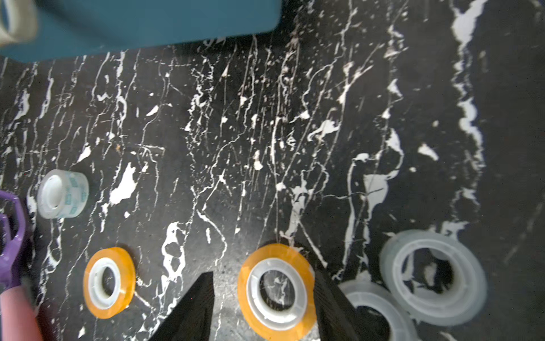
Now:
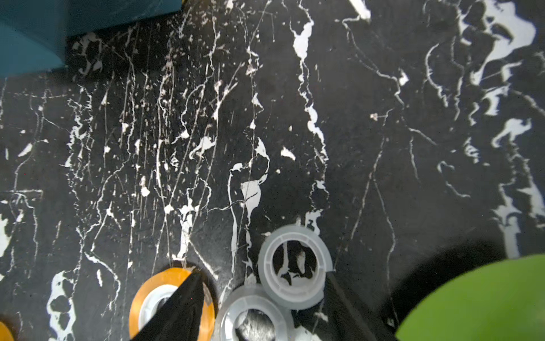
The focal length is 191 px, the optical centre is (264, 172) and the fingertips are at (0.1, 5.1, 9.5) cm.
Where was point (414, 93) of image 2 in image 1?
out of view
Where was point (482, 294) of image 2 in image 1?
out of view
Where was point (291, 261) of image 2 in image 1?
[416, 270]
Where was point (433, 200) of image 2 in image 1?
out of view
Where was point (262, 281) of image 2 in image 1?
[388, 282]
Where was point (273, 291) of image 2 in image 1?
[402, 297]
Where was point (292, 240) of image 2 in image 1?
[427, 248]
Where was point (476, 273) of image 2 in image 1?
out of view
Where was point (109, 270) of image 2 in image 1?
[218, 230]
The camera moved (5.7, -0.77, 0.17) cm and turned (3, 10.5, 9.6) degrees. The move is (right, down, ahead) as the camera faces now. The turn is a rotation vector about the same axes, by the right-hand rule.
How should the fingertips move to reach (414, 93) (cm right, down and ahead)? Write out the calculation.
Match in image 1: out of view, so can't triangulate
Depth ≈ 12.2 cm
Right of the camera ≈ 9.7 cm
Down from the camera ≈ -4.8 cm
From the fingertips = (right, down, depth) − fingertips = (9.7, -4.8, 12.2) − (0.1, 5.1, 9.5) = (9.6, -9.9, 2.7) cm
Between the fingers? no
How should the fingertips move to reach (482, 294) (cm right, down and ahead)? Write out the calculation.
Match in image 1: out of view, so can't triangulate
Depth ≈ 9.2 cm
Right of the camera ≈ 10.6 cm
Down from the camera ≈ 5.4 cm
From the fingertips = (right, down, depth) − fingertips = (10.6, 5.4, 9.2) − (0.1, 5.1, 9.5) = (10.5, 0.3, -0.3) cm
Between the fingers? no
